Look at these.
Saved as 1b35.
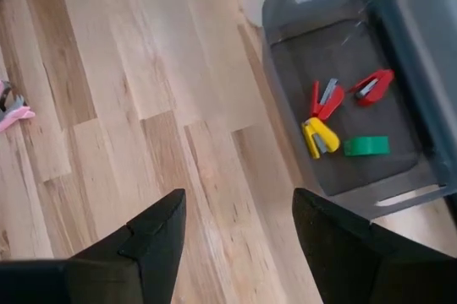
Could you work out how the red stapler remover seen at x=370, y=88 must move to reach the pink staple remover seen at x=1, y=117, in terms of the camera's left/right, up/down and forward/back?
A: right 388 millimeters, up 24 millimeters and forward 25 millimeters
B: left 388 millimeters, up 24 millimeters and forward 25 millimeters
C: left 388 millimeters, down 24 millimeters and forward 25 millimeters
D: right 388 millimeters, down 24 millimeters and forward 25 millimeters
C
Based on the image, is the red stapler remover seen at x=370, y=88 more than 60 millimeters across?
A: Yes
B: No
B
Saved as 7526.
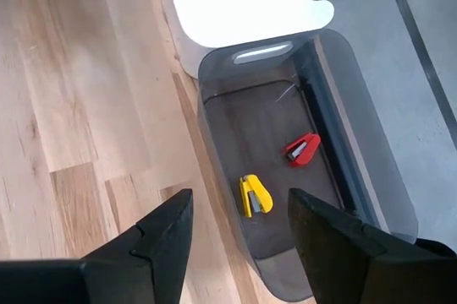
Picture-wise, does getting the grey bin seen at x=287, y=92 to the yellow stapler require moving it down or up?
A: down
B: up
A
